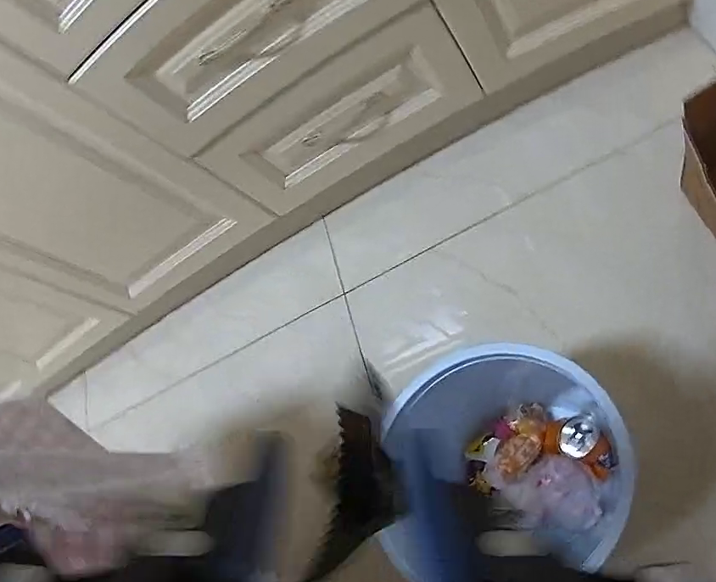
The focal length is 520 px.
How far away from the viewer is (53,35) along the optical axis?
485mm

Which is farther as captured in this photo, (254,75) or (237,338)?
(237,338)

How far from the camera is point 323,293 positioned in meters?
0.929

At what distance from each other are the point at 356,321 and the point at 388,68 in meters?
0.412

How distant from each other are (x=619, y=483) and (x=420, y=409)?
0.709 feet

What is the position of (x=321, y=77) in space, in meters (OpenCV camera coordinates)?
(-0.048, -0.291, 0.673)

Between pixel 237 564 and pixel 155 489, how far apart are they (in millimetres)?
350

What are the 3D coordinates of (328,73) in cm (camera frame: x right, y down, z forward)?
(-3.8, -29.7, 67.1)

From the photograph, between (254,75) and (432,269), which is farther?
(432,269)

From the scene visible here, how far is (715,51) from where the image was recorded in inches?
26.65

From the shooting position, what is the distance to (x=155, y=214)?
2.674 feet

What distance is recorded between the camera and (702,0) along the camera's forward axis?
614mm

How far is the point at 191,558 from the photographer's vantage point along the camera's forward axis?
73 mm

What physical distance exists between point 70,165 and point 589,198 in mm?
771

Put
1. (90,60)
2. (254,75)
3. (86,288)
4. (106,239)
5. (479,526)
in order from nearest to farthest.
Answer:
1. (479,526)
2. (90,60)
3. (254,75)
4. (106,239)
5. (86,288)

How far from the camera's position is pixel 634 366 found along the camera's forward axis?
63.6 centimetres

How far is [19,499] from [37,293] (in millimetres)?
745

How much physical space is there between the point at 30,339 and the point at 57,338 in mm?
65

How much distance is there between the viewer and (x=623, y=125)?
0.741 metres

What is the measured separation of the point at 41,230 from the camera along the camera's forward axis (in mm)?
754

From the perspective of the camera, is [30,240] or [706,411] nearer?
[706,411]

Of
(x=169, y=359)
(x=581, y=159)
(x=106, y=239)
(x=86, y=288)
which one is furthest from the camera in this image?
(x=169, y=359)

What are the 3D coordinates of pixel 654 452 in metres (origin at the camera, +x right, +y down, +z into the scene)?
(0.391, 0.207, 0.585)
